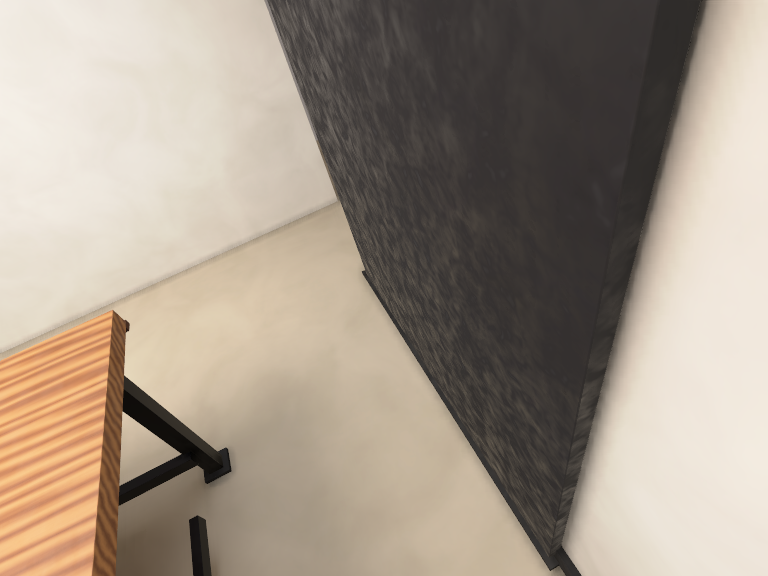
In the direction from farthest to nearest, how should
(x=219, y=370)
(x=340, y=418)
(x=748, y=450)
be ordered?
(x=219, y=370)
(x=340, y=418)
(x=748, y=450)

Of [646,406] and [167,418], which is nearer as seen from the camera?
[646,406]

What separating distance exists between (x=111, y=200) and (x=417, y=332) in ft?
5.86

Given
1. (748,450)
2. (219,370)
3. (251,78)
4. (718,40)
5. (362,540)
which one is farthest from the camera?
(251,78)

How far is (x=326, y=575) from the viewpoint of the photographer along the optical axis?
1.31 meters

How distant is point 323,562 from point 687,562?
1.09 meters

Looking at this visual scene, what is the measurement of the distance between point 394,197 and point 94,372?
2.795ft

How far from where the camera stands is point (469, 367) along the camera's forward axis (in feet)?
3.38

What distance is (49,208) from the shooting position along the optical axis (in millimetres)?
2115

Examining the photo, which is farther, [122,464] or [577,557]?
[122,464]

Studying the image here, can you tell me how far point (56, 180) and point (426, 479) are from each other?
2.17 meters

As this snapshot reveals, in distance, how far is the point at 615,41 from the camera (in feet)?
0.90

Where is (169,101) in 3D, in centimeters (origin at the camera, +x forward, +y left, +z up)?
(204.6, 102.9, 89.5)

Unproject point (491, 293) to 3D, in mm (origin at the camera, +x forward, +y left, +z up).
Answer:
(676, -170, -9)

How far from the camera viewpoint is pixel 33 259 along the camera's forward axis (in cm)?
222.6

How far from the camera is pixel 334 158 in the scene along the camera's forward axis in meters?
1.47

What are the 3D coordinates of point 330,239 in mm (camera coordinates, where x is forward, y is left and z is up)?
(2483, 312, 282)

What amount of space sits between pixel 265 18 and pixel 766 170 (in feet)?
7.38

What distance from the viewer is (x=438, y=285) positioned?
37.54 inches

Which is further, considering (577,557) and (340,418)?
(340,418)

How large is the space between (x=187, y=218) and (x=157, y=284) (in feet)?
1.55

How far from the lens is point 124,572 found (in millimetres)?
1457

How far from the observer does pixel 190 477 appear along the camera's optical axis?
1.65 meters
